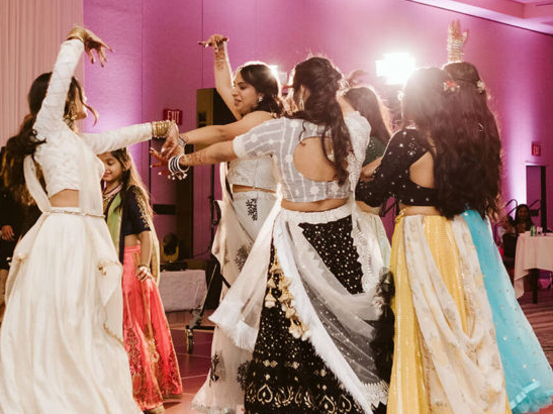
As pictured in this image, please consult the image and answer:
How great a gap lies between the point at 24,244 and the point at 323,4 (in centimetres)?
1018

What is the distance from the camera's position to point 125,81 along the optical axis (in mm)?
11032

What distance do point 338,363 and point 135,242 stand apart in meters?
1.62

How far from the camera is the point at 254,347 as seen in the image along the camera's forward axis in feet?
13.3

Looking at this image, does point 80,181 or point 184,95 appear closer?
point 80,181

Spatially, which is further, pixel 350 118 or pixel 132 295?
pixel 132 295

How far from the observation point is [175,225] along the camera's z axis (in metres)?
11.4

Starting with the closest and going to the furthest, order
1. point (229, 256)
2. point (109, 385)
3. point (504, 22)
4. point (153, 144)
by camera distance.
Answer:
point (109, 385), point (229, 256), point (153, 144), point (504, 22)

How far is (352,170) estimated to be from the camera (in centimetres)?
408

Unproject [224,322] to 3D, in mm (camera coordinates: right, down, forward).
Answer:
(-210, 470, 4146)

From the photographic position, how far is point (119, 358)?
377cm

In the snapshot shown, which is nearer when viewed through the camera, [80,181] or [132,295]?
[80,181]

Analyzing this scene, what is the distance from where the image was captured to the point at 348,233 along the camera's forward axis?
13.3 ft

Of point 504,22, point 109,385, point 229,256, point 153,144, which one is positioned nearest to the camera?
point 109,385

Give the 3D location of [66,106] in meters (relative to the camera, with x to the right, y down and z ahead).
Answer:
(-0.80, -0.38, 3.81)

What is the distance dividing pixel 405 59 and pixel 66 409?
5.62 m

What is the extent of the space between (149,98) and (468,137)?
766cm

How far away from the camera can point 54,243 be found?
368 cm

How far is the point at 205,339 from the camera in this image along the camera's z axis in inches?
313

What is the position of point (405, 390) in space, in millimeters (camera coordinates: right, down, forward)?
(481, 683, 3825)

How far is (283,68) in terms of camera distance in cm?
1282

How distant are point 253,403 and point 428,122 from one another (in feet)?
4.24

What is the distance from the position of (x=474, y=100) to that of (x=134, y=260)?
6.46 feet
